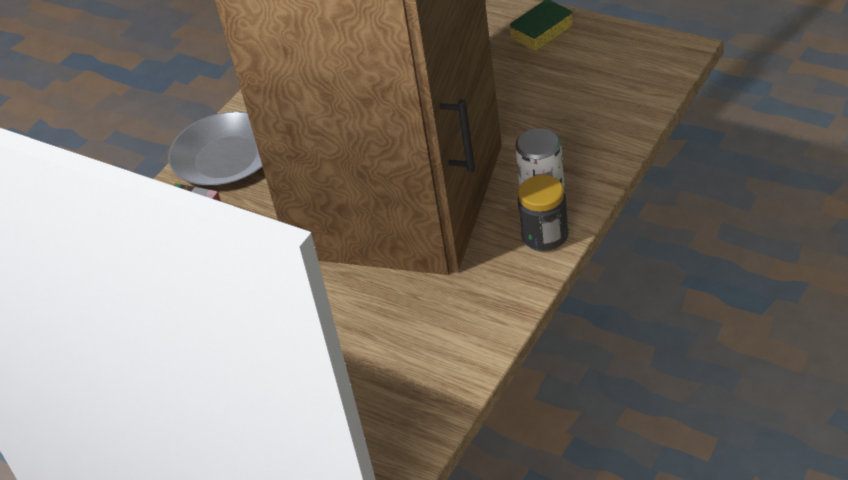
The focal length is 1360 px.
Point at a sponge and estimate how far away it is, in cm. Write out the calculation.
Position in the image: (541, 24)
Endpoints: (517, 40), (565, 8)
Apparent span = sqrt((565 - 517)**2 + (40 - 8)**2) = 58 px
Actual span ~ 10.1 cm
Distance from the camera = focal length * actual span / apparent span = 1360 * 10.1 / 58 = 236.8 cm
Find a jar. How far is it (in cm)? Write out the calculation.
Position in the image: (543, 213)
Endpoints: (540, 175), (545, 250)
Apparent span = sqrt((545 - 540)**2 + (250 - 175)**2) = 75 px
Actual span ~ 10.8 cm
Distance from the camera = focal length * actual span / apparent span = 1360 * 10.8 / 75 = 195.8 cm
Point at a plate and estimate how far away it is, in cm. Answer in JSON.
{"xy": [215, 150], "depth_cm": 222.1}
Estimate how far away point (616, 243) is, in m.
3.136
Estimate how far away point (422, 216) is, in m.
1.886
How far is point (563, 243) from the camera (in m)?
1.968
